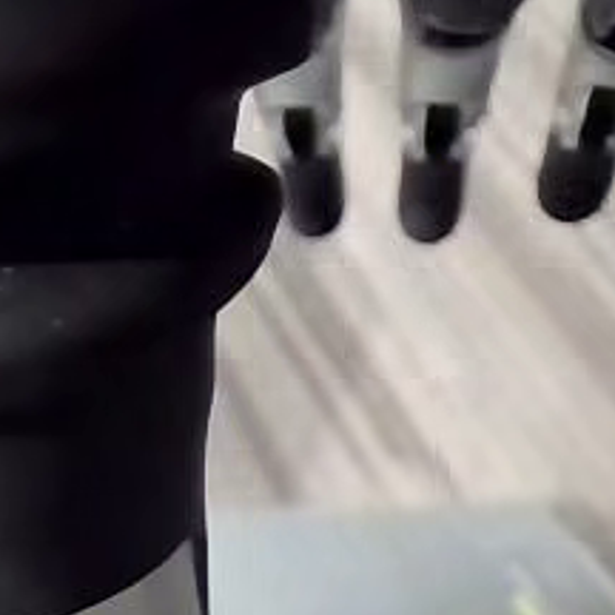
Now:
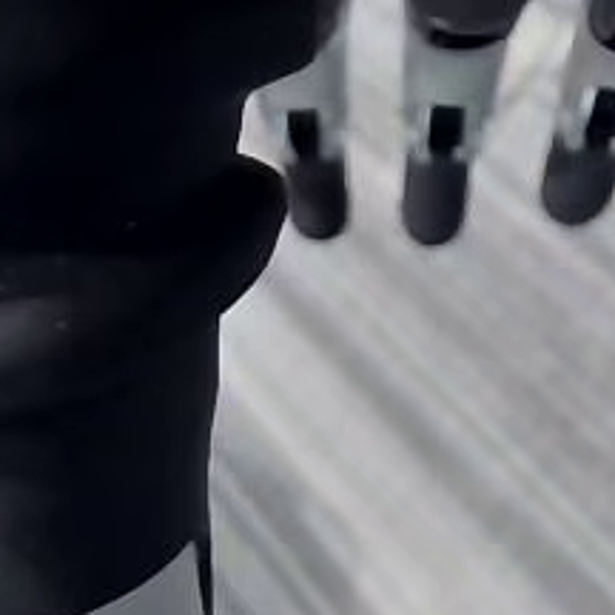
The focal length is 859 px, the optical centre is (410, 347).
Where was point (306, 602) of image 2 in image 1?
[308, 366]
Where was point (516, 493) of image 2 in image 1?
[574, 266]
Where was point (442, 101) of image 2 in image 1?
on the gripper
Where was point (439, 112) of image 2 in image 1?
on the gripper
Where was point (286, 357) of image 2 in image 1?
hidden
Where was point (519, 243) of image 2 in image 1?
out of view
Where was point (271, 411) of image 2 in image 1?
hidden
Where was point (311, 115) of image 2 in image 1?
on the gripper
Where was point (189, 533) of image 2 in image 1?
on the gripper
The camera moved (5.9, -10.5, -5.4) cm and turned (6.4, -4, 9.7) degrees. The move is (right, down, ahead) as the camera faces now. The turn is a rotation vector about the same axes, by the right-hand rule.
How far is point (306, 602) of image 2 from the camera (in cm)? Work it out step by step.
Match in image 1: (308, 366)
Lens distortion: small
With the camera's turn undone = (308, 366) rotated by (-6.4, 4, -9.7) degrees = (380, 474)
Shift in y = 474 − 602 = -128 px
Pixels from centre = 474 − 347 = 127 px
Depth = (focal length × move down − pixels from centre × move ahead) / shift = (859 × (-10.5) − 127 × (-5.4)) / (-128) = (-9019.5 − (-685.8)) / (-128) = -8333.7 / (-128) = 65.1 cm
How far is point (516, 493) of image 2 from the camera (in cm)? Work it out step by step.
Match in image 1: (574, 266)
Lens distortion: small
With the camera's turn undone = (574, 266) rotated by (-6.4, 4, -9.7) degrees = (628, 329)
Shift in y = 329 − 493 = -164 px
Pixels from centre = 329 − 347 = -18 px
Depth = (focal length × move down − pixels from centre × move ahead) / shift = (859 × (-10.5) − (-18) × (-5.4)) / (-164) = (-9019.5 − 97.2) / (-164) = -9116.7 / (-164) = 55.6 cm
